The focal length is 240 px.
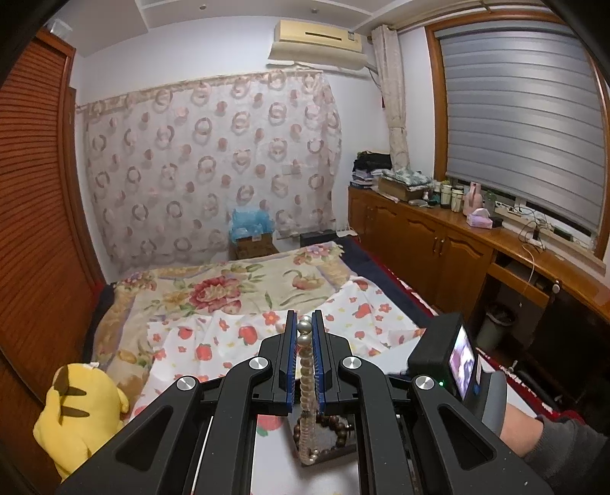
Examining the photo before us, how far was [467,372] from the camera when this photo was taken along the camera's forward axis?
5.38 inches

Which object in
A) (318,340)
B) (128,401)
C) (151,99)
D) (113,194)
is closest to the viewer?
(318,340)

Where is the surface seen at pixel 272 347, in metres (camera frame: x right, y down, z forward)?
(-0.013, 0.036, 0.091)

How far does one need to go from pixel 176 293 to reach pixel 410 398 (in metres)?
1.230

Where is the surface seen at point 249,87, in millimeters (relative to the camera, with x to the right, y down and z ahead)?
(-450, -1408, 1506)

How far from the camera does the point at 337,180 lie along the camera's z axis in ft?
7.052

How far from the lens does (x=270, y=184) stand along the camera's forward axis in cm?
195.2

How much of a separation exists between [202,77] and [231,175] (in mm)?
916

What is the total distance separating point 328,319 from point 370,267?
481mm

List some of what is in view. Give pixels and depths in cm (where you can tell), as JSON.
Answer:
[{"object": "floral blanket", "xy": [229, 282], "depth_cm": 115.9}, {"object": "yellow plush toy", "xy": [80, 411]}, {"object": "pearl necklace", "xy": [304, 328]}, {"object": "wooden louvred door", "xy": [34, 229]}, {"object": "bracelet", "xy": [336, 425]}, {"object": "wooden cabinet", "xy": [439, 236], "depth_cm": 133.5}]

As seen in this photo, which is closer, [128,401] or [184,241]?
[128,401]

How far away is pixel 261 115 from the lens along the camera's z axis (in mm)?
1658

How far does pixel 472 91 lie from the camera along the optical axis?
106.3 cm

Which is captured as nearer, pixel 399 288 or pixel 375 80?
pixel 399 288

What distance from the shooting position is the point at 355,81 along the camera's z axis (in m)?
1.750

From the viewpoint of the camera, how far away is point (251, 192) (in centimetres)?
192.8

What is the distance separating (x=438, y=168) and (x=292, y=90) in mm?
1390

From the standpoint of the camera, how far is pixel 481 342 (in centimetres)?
122.8
